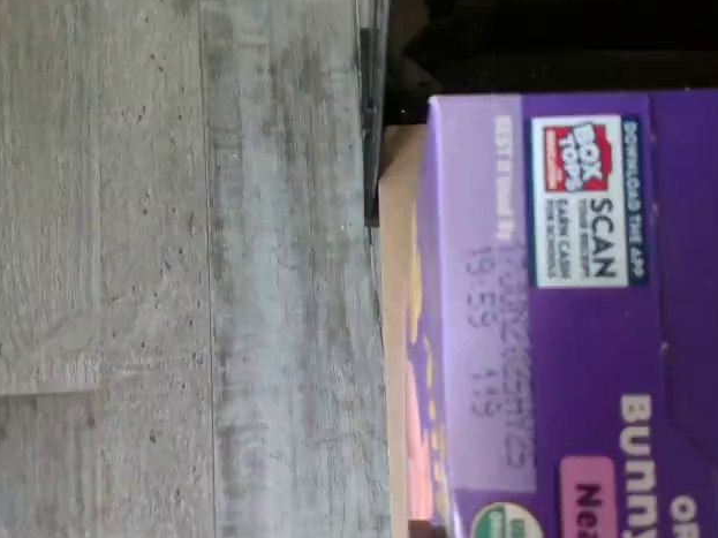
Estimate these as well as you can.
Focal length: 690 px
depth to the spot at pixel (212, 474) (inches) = 14.2
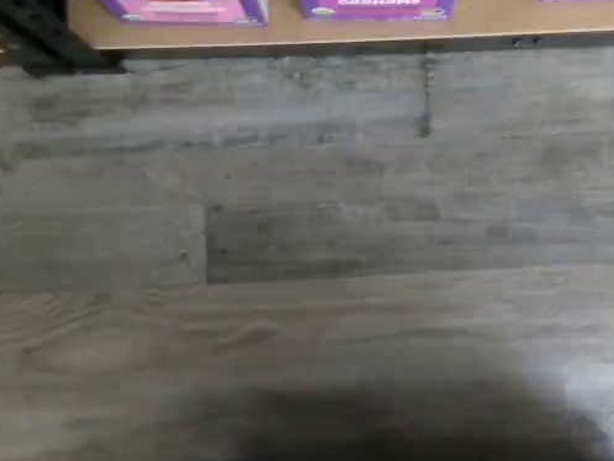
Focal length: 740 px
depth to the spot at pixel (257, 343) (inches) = 30.6
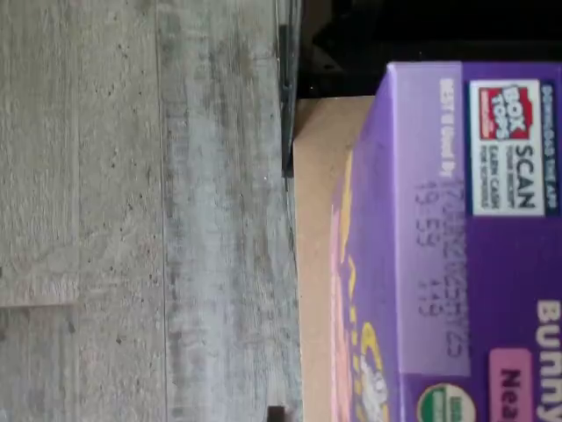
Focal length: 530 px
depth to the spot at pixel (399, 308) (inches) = 3.8
